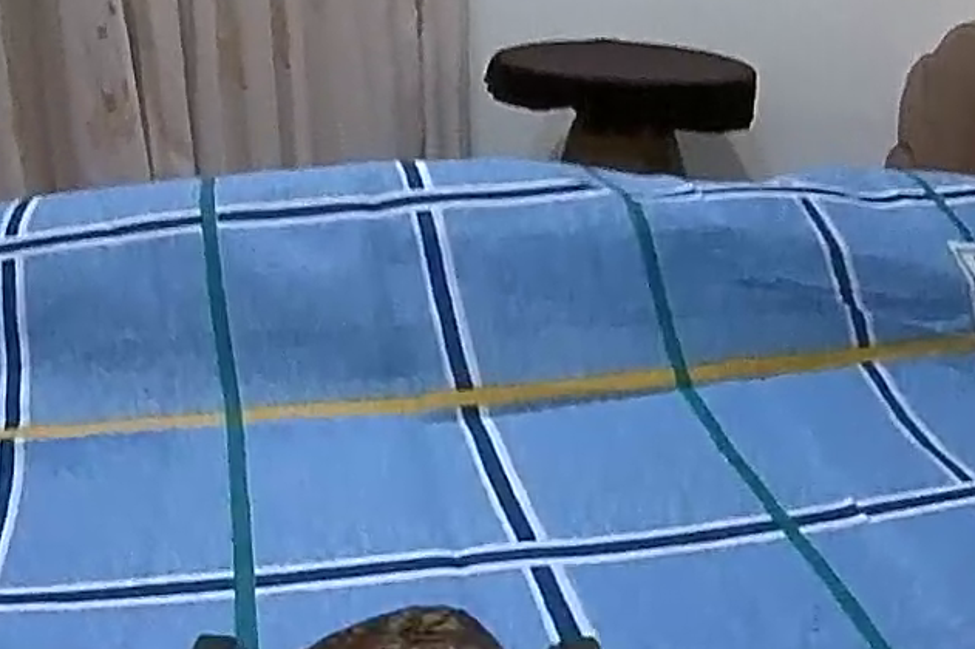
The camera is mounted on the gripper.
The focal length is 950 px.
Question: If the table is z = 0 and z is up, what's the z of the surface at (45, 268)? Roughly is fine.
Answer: 0.04 m.

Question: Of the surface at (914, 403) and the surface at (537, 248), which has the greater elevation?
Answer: The surface at (537, 248).

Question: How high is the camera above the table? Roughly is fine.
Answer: 0.16 m.

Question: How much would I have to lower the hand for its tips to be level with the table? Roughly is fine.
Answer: 0.07 m.

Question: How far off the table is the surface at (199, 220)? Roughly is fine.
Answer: 0.05 m.

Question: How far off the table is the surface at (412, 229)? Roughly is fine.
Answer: 0.05 m.

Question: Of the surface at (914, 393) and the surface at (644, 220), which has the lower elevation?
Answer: The surface at (914, 393).

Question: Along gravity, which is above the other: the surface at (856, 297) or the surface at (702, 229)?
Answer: The surface at (702, 229).

